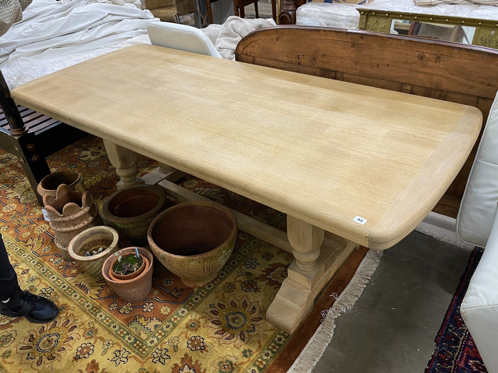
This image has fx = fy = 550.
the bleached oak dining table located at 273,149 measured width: 1.02 metres
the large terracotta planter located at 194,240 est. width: 0.43 metres
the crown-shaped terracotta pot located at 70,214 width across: 0.29 metres
